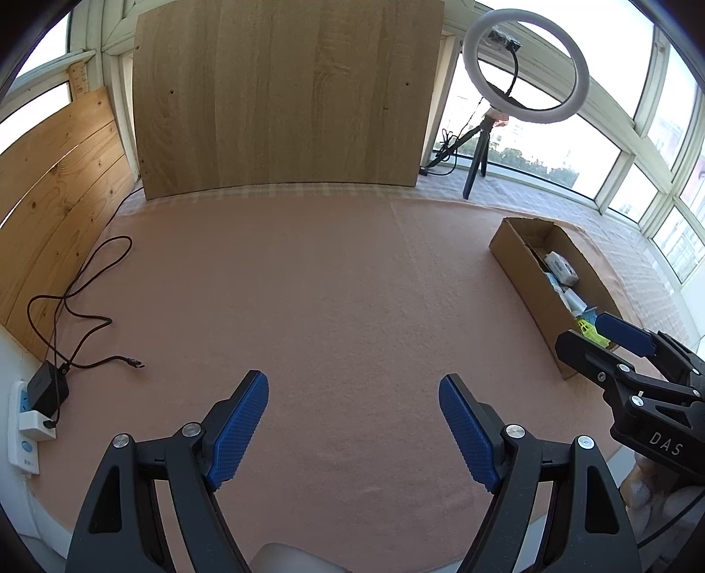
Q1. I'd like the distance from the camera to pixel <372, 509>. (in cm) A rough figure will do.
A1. Around 18 cm.

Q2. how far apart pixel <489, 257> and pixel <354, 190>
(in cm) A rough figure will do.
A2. That's roughly 27 cm.

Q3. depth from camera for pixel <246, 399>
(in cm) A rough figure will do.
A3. Roughly 9 cm.

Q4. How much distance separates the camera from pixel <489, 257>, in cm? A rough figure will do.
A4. 40 cm from the camera.

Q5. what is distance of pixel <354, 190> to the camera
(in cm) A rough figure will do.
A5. 47 cm, roughly.

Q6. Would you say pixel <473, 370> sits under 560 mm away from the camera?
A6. Yep.

